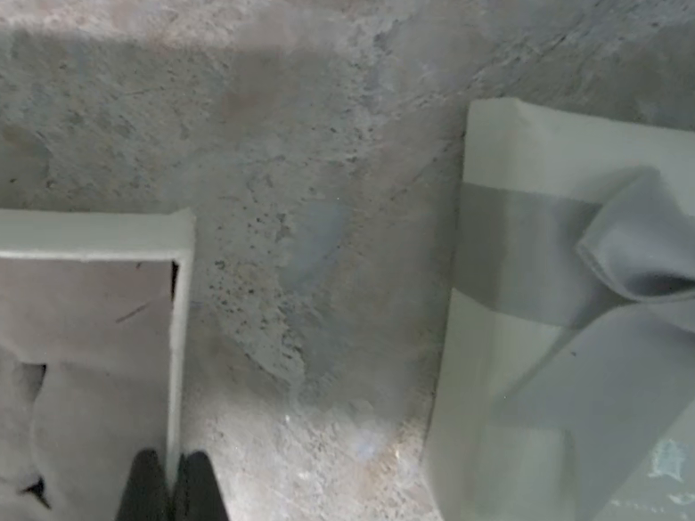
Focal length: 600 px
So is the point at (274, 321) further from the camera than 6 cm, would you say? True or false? true
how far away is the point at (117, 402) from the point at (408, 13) 9.7 cm
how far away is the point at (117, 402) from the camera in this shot 11.2 cm
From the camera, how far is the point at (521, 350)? 13.2 cm
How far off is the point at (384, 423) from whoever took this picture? 14.8 cm
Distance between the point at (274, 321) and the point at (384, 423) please 3.1 cm
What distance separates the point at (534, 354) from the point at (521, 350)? 0.2 cm
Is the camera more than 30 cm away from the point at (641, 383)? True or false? false
